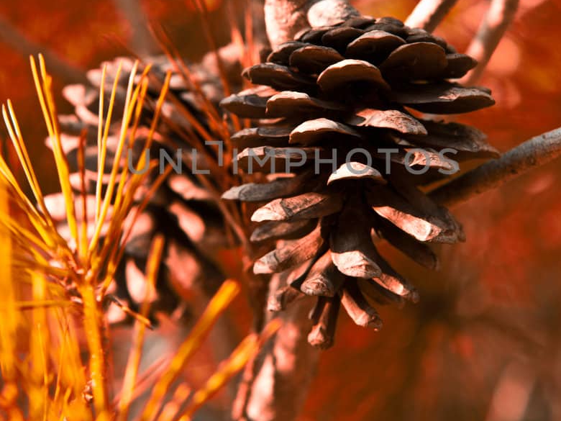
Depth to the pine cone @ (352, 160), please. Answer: 27.9 cm
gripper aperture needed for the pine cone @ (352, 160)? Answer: 6.4 cm
